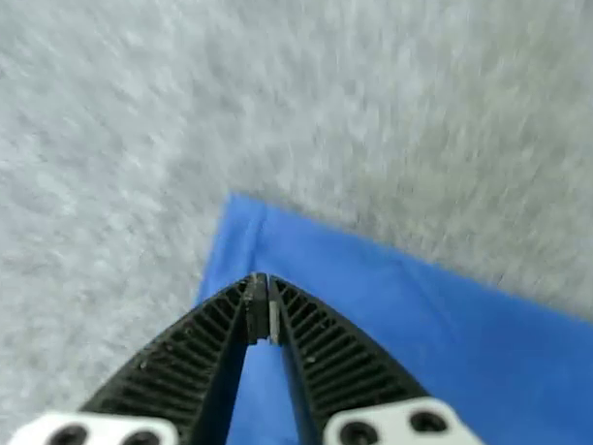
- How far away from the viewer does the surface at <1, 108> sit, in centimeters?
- 17.7 cm
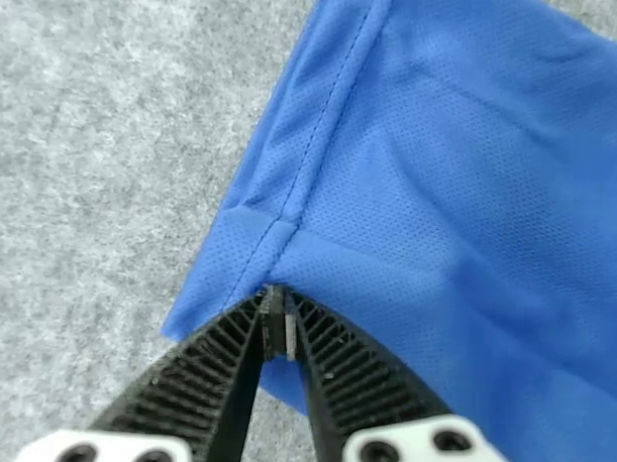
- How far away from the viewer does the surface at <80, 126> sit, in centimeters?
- 13.9 cm
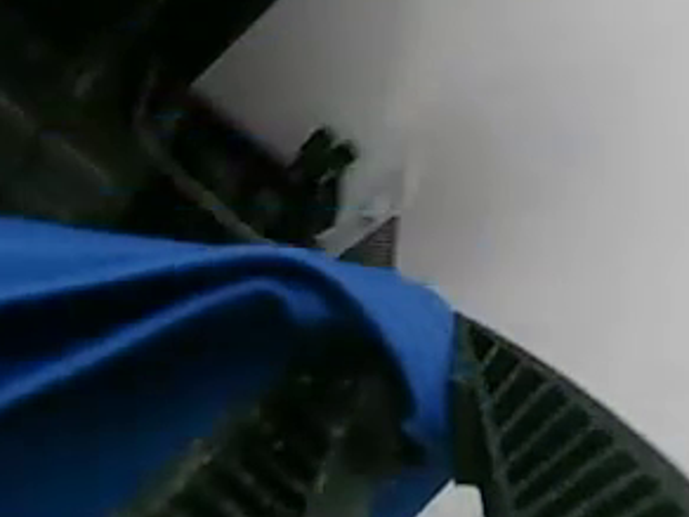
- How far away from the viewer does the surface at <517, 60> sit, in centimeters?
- 103.6 cm
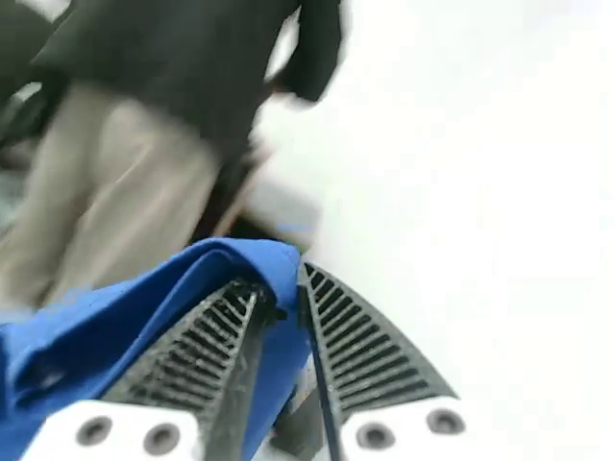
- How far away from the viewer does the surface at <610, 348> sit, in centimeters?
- 79.8 cm
